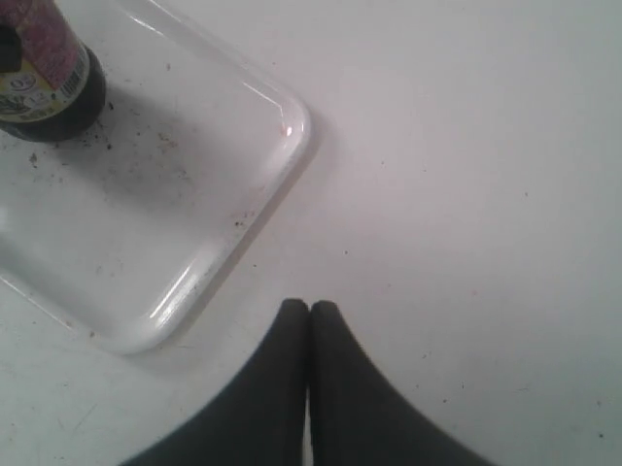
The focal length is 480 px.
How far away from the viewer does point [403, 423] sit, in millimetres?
69 mm
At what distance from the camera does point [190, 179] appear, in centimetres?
29 cm
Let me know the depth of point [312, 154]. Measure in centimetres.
31 cm
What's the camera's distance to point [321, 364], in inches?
3 in
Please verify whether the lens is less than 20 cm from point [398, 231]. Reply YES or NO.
NO
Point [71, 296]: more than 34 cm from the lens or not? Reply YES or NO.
NO
